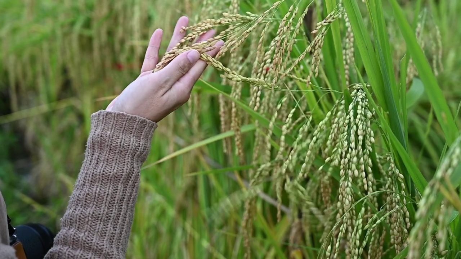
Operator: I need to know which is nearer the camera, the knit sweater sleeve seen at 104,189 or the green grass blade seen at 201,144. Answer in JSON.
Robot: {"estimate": "knit sweater sleeve"}
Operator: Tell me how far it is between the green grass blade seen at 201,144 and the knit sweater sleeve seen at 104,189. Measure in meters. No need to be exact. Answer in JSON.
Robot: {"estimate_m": 0.24}
